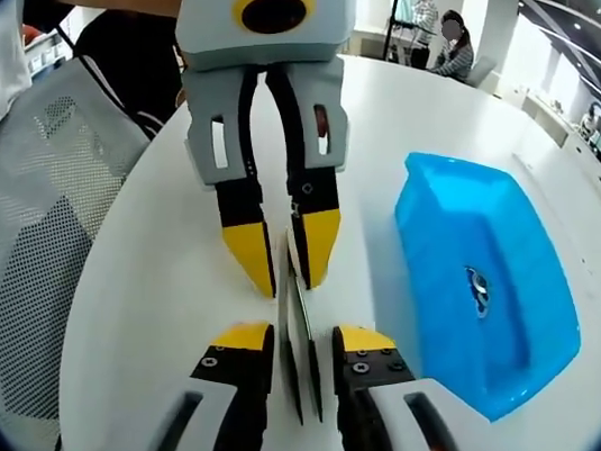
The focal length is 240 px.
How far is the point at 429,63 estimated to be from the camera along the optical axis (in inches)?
61.82

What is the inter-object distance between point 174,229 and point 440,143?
1.058 ft

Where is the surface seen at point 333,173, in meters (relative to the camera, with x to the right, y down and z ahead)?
(0.017, -0.027, 0.121)

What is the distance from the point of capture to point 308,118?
0.11 m

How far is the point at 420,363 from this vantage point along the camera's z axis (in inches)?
4.35

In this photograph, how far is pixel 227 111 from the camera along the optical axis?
0.10 m

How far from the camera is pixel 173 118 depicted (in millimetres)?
276

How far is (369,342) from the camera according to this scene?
87mm

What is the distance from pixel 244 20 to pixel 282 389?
170mm

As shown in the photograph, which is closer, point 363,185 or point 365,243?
point 365,243

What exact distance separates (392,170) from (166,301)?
0.22 m

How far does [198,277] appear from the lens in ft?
0.46

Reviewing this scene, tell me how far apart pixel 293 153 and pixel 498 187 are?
7.27 inches

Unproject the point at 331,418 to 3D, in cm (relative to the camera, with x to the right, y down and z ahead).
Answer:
(1.6, 10.1, 9.3)

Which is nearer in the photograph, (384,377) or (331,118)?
(384,377)

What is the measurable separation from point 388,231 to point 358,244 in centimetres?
2.8

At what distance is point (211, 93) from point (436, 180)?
0.527ft

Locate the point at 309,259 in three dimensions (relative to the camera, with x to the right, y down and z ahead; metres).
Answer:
(0.005, 0.018, 0.128)

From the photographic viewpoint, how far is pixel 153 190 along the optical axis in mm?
187

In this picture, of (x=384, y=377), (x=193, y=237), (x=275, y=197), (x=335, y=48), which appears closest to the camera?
(x=384, y=377)

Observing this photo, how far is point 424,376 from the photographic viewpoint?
105 millimetres

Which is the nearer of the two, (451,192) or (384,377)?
(384,377)

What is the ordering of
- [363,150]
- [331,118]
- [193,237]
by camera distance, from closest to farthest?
1. [331,118]
2. [193,237]
3. [363,150]
